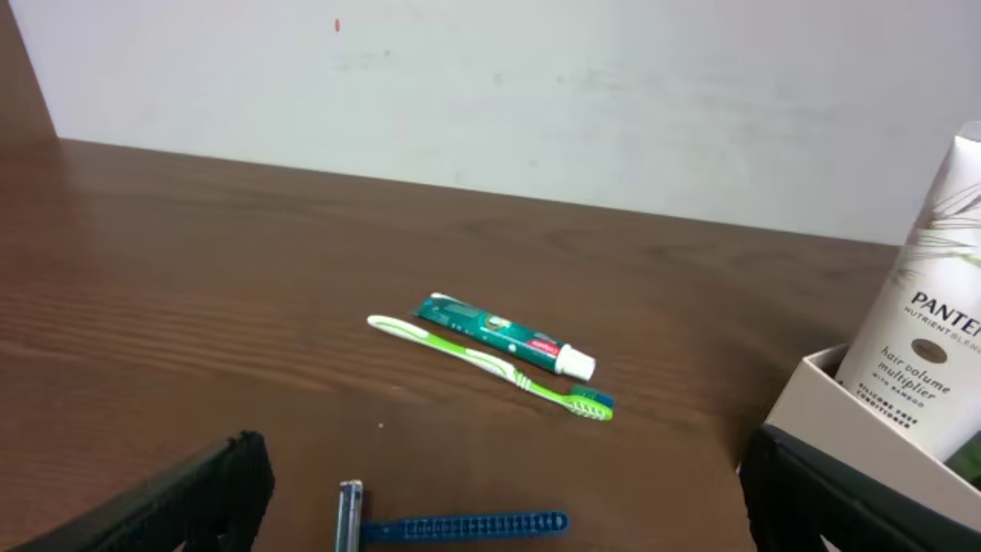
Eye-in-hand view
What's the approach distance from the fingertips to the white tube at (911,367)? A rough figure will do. Approximately 12cm
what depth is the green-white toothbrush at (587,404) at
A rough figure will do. Approximately 32cm
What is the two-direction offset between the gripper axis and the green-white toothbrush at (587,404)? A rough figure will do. Right: 6cm, then down: 14cm
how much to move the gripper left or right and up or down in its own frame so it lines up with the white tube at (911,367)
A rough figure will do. Right: 20cm, then down: 7cm
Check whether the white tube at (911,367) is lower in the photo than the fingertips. No
